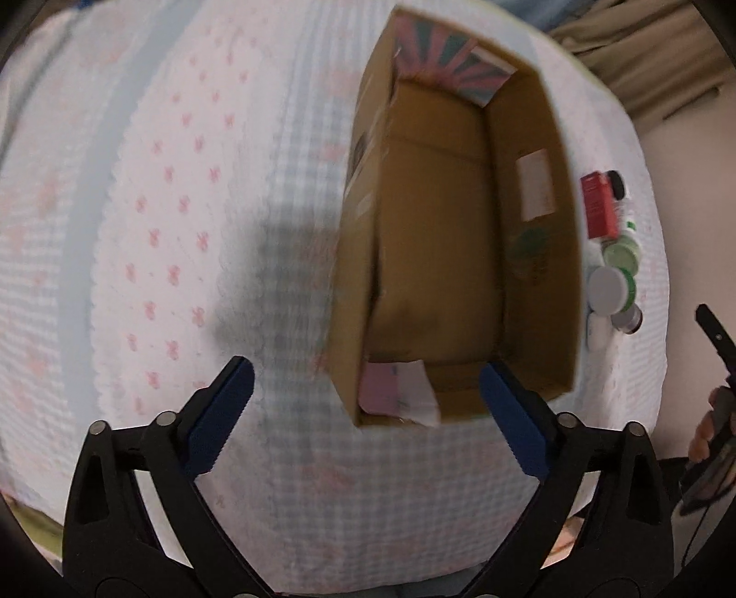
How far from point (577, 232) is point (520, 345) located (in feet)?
0.370

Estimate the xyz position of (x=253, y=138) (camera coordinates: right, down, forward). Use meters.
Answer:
(-0.093, -0.130, 0.200)

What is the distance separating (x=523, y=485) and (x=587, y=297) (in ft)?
0.863

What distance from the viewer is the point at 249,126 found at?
0.199 m

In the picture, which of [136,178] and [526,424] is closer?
[526,424]

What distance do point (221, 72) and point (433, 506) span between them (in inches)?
19.08

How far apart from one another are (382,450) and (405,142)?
0.268 m

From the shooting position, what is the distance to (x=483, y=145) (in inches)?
10.04

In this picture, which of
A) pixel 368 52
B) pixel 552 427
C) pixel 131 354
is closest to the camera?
pixel 552 427

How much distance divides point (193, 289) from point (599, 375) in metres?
0.518

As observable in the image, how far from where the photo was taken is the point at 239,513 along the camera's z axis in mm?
172

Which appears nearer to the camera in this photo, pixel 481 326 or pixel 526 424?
pixel 526 424

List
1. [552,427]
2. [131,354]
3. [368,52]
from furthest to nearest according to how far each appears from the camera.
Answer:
[368,52] → [131,354] → [552,427]

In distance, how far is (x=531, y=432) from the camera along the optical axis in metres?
0.067

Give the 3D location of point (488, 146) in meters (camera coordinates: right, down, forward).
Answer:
(0.136, -0.160, 0.257)

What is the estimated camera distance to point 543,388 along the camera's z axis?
0.179 meters

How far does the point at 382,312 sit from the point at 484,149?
207mm

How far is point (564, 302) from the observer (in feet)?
0.608

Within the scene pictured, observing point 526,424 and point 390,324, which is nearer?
point 526,424

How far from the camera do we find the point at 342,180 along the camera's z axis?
0.213m

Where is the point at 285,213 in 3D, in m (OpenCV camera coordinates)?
(-0.058, -0.059, 0.201)

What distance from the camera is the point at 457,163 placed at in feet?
0.795

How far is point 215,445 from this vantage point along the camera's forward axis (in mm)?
74
